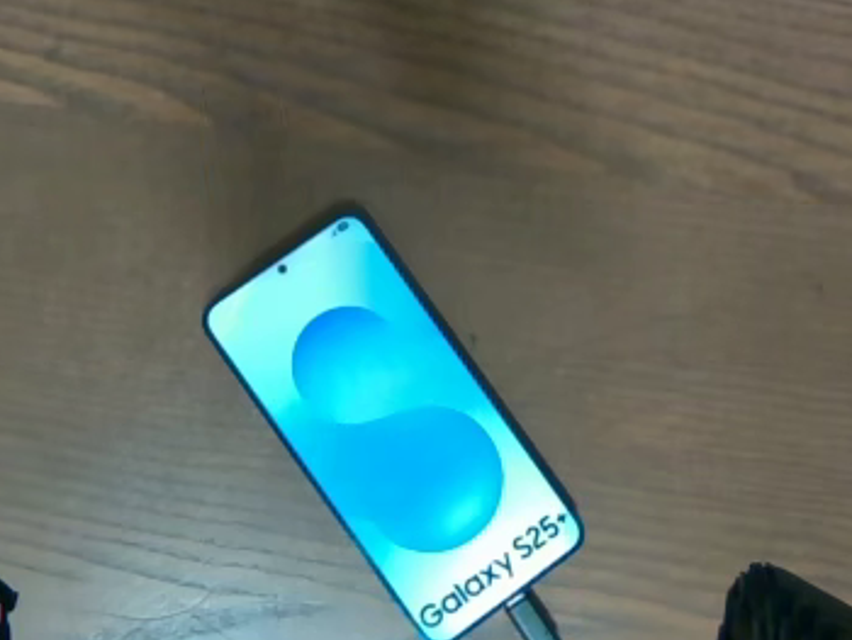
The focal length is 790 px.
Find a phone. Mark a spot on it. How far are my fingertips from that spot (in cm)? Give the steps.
Where the fingertips would meet: pixel (354, 612), depth ≈ 9.5 cm
Phone: pixel (337, 344), depth ≈ 30.0 cm
Forward = object depth − fingertip depth = 30.0 − 9.5 = 20.5 cm
Right of the fingertips ≈ -0.9 cm
Down from the fingertips ≈ -2.9 cm
Straight-line distance = √(forward² + right² + down²) = √(20.5² + (-0.9)² + (-2.9)²) = 20.7 cm
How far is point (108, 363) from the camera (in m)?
0.302
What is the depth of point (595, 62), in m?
0.328
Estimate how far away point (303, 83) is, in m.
0.318
